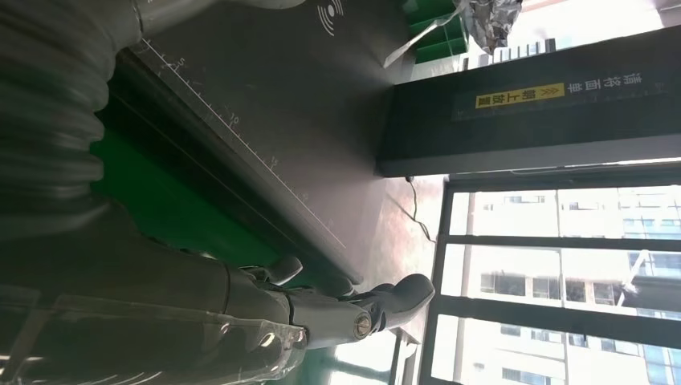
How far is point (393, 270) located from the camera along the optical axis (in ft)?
1.67

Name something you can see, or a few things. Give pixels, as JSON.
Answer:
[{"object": "labelled column", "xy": [547, 112]}, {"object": "black plate", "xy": [265, 104]}]

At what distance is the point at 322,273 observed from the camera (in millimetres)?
350
